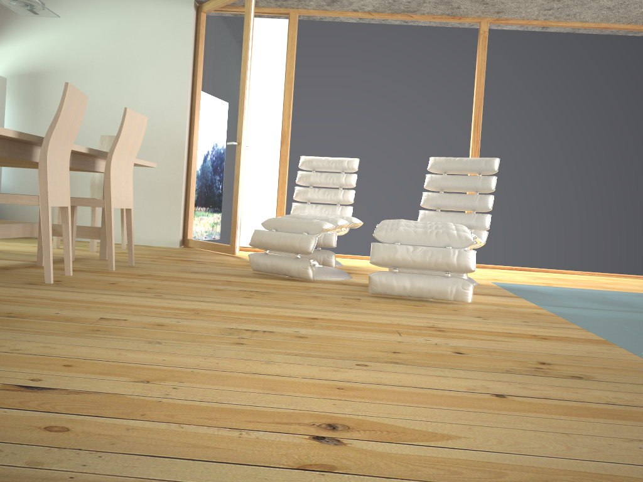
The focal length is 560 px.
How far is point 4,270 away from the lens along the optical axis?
315cm

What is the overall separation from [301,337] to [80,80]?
4.64 meters

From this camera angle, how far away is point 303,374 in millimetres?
1539

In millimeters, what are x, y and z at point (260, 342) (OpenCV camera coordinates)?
(-203, 399, 1869)

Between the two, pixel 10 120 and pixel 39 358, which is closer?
pixel 39 358

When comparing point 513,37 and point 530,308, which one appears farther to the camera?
point 513,37

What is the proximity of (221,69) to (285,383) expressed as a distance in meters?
4.30

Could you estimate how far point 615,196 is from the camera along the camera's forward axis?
5427 millimetres

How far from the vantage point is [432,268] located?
3019 mm

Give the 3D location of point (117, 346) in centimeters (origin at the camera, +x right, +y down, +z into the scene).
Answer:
(-63, 37, 171)

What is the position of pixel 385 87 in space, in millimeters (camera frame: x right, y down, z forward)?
(633, -1360, 5530)

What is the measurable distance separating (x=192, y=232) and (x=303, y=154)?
1357mm

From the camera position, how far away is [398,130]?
18.1 feet

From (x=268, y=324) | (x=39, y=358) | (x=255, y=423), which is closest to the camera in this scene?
(x=255, y=423)

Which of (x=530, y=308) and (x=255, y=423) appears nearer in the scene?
(x=255, y=423)

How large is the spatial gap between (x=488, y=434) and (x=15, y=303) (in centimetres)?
192

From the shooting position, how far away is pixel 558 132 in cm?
544

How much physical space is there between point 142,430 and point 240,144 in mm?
4016

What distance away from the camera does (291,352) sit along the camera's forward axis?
177 centimetres

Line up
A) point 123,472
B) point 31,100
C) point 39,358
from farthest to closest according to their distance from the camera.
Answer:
point 31,100
point 39,358
point 123,472

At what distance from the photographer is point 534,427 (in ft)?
4.11

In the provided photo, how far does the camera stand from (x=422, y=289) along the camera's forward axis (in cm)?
300

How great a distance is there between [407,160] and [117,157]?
9.70ft
